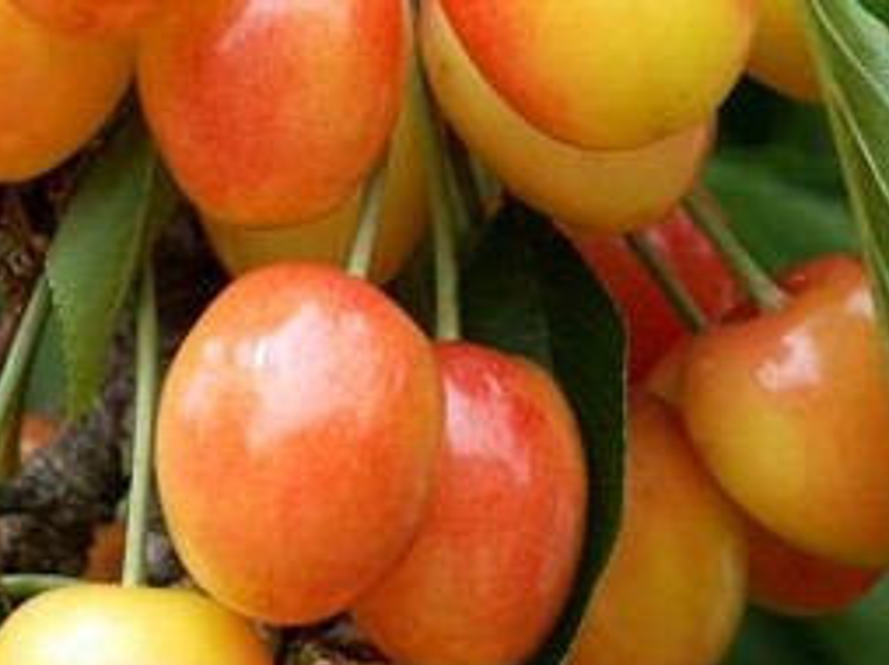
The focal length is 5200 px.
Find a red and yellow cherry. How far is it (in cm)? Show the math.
Position in the image: (295, 442)
Endpoints: (271, 621), (323, 267)
Size in the image = √((323 − 271)² + (621 − 267)²) = 358 px
Physical size ≈ 2.2 cm
Depth = focal length × physical size ÷ size in the image = 5200 × 2.2 ÷ 358 = 32.0 cm
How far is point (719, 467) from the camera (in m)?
0.345
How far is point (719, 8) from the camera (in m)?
0.315
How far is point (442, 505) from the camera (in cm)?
32.2
